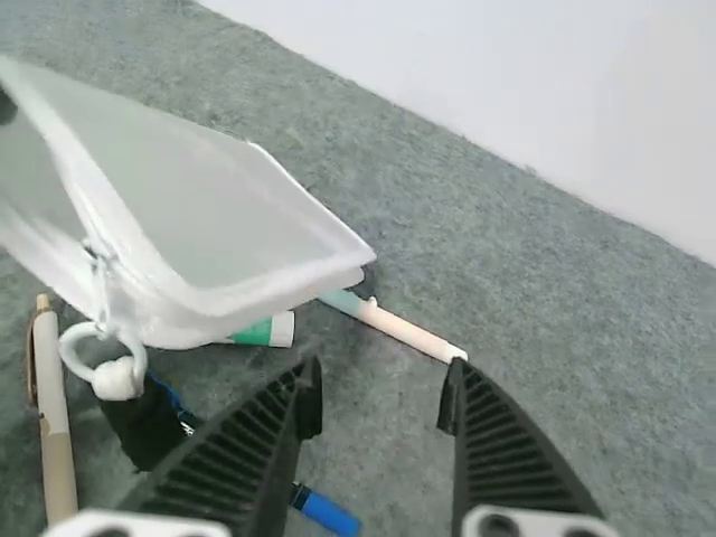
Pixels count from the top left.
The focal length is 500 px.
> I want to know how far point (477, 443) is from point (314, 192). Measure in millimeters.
Roughly 320 mm.
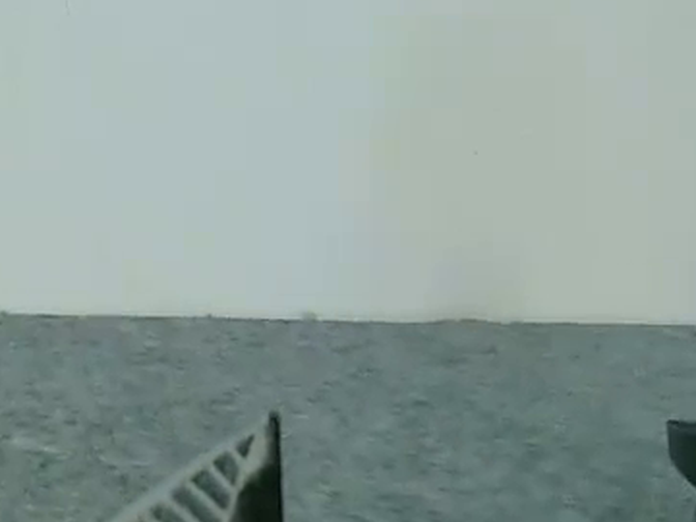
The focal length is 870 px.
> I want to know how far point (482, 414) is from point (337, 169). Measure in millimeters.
Roughly 179 mm.
